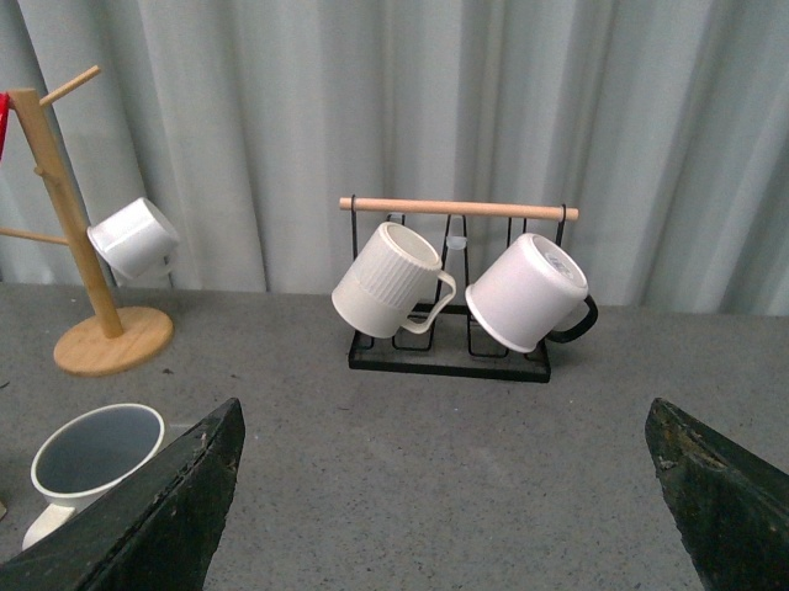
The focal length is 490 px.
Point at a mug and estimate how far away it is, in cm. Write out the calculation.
Location: (376, 296)
Endpoints: (364, 333), (428, 244)
Apparent size = √((428 − 364)² + (333 − 244)²) = 110 px
Actual size ≈ 11.4 cm
Distance from the camera = focal length × actual size / apparent size = 490 × 11.4 / 110 = 50.8 cm
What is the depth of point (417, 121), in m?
0.59
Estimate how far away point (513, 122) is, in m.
0.60
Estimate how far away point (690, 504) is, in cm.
8.5
